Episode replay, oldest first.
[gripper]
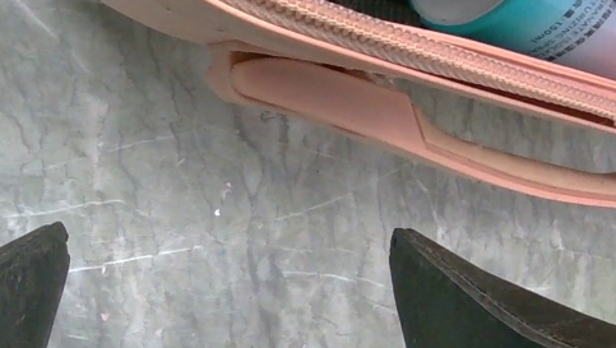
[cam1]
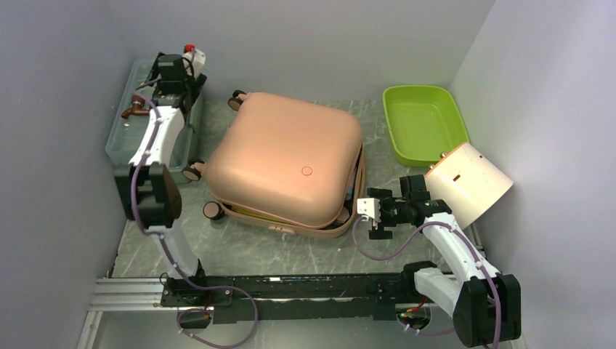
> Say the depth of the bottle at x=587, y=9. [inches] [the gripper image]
5.2 in.
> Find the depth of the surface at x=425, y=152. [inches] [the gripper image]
5.9 in.
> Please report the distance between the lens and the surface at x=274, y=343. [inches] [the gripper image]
9.1 in.
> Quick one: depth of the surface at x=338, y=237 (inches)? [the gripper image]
9.3 in.
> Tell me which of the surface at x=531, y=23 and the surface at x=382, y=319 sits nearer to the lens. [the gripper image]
The surface at x=531, y=23.
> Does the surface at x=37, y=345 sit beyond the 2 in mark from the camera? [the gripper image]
Yes.
